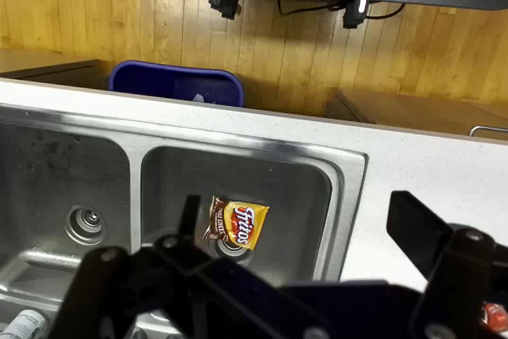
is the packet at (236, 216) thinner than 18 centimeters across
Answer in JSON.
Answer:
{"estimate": true}
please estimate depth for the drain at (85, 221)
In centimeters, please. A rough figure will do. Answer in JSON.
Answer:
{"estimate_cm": 90}
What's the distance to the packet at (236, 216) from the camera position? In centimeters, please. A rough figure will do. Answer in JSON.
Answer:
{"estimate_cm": 81}
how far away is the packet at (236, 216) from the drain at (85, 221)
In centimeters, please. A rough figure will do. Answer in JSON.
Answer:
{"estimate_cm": 41}
